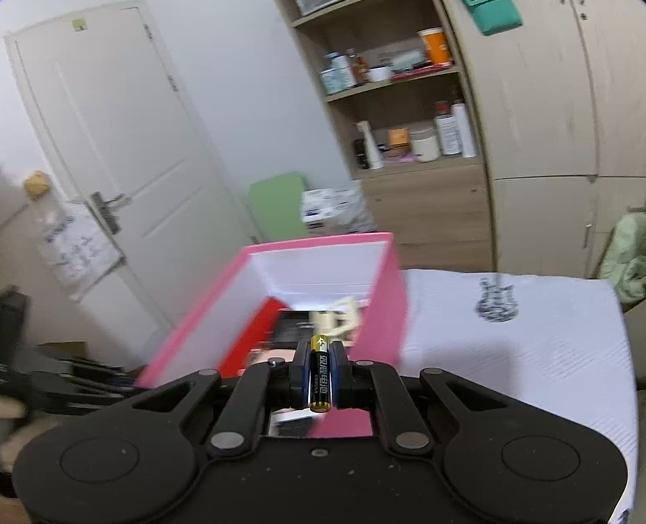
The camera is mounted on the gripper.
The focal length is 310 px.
Identify whichever of the surface at (x=364, y=293) and the surface at (x=203, y=36) lies farther from the camera.
=> The surface at (x=203, y=36) is deeper.
What's the depth to the surface at (x=358, y=212), in cm?
=> Estimated at 133.8 cm.
Which one is deeper in the image, the surface at (x=168, y=204) or the surface at (x=72, y=233)?
=> The surface at (x=168, y=204), by depth.
Estimate the real-world distance between the surface at (x=358, y=212) and the surface at (x=72, y=233). Give it in cm.
=> Around 120.7 cm.
What's the depth to the surface at (x=115, y=206), in cm?
=> 110.7 cm, roughly.
